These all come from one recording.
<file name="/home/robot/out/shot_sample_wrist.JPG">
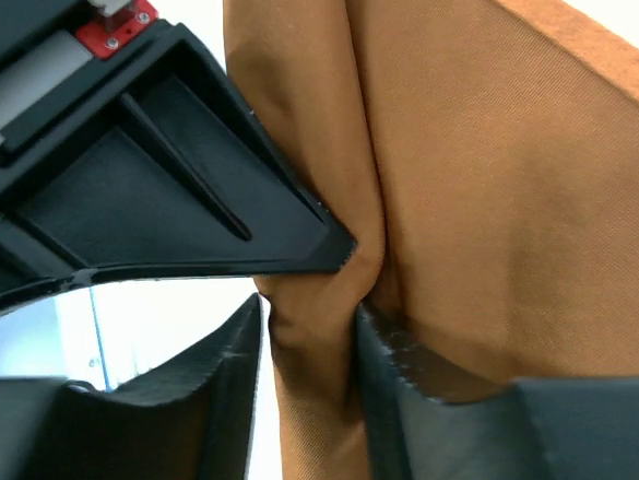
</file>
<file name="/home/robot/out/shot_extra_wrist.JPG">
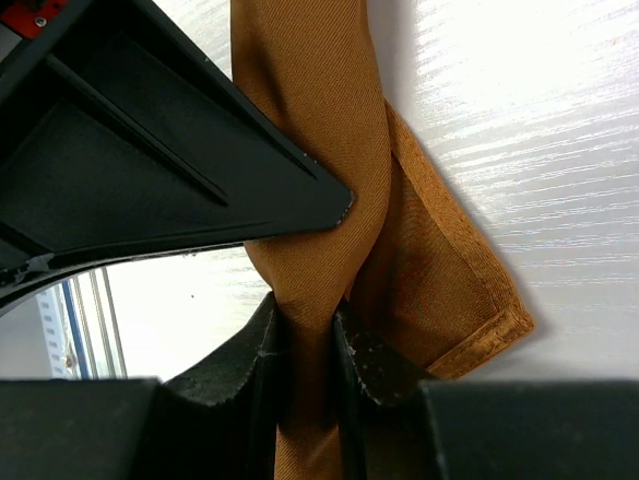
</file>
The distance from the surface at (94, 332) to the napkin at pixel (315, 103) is 254 millimeters.
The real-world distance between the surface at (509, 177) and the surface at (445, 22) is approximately 45 millimeters.
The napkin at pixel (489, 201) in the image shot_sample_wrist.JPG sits 121 millimeters from the camera.
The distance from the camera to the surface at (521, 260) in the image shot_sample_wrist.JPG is 117 millimeters.
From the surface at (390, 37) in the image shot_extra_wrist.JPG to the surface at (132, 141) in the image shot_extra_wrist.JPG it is 78 millimeters.
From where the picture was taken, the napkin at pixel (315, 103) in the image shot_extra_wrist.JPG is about 122 millimeters away.
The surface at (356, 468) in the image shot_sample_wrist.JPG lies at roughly 127 millimeters from the camera.
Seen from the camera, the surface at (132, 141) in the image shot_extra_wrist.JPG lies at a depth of 100 millimeters.
